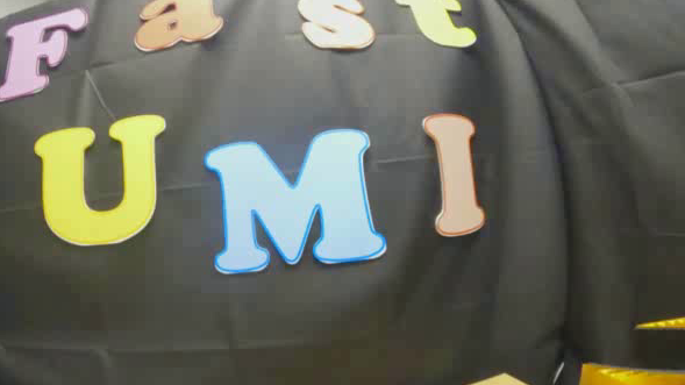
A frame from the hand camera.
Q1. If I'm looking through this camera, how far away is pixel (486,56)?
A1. The z-distance from the camera to pixel (486,56) is 1094 millimetres.

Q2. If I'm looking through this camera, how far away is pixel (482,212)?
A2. The z-distance from the camera to pixel (482,212) is 966 millimetres.

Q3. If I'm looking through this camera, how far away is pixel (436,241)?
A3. The z-distance from the camera to pixel (436,241) is 918 millimetres.

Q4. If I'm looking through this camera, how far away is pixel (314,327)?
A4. The z-distance from the camera to pixel (314,327) is 806 millimetres.

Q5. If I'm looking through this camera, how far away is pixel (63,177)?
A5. The z-distance from the camera to pixel (63,177) is 711 millimetres.

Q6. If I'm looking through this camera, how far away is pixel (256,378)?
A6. The z-distance from the camera to pixel (256,378) is 747 millimetres.

